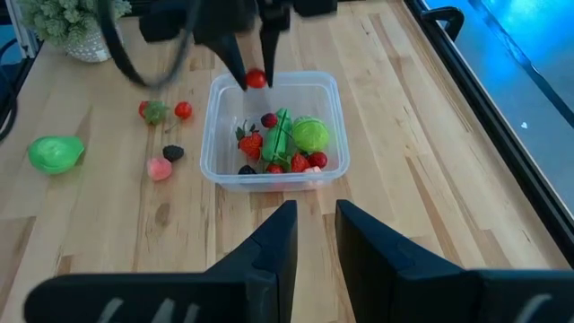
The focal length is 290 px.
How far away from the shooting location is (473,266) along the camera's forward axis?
1.095 feet

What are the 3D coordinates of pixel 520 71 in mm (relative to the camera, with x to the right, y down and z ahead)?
(1540, -618, 1940)

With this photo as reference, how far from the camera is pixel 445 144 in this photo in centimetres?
42.7

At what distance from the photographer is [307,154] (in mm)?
391

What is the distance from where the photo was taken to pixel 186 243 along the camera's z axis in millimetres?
343

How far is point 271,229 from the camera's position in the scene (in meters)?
0.079

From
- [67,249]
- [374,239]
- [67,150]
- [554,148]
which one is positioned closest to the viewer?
[374,239]

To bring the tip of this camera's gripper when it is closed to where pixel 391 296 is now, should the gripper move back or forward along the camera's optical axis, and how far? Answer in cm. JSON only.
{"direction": "back", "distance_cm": 5.0}

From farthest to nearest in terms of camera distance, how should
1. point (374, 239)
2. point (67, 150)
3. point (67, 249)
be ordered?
1. point (67, 150)
2. point (67, 249)
3. point (374, 239)

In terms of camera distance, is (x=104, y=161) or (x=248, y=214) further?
(x=104, y=161)

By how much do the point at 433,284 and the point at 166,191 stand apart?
15.13 inches

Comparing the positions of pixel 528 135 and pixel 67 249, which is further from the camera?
pixel 528 135

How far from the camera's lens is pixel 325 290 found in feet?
1.044

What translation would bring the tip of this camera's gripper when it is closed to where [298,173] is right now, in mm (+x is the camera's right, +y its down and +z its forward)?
(-4, -6, 226)

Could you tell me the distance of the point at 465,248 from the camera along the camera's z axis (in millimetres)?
345

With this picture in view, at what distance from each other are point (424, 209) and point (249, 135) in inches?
10.08

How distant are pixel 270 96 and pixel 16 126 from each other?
38.7 cm

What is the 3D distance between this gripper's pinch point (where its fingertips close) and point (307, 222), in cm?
25.7

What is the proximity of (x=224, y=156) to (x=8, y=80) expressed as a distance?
1.361 feet

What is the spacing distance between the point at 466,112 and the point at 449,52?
129mm

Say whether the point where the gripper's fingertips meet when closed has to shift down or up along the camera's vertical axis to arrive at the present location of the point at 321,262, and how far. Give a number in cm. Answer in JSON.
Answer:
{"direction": "down", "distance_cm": 9.6}

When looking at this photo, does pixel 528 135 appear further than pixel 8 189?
Yes

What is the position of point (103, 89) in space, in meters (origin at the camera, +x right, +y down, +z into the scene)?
(-0.313, -0.122, 0.476)

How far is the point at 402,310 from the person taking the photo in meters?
0.055

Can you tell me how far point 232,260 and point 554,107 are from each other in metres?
2.392

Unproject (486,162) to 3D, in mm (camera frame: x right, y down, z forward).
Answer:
(275, 0, 409)

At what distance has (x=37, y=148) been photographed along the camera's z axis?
1.157 ft
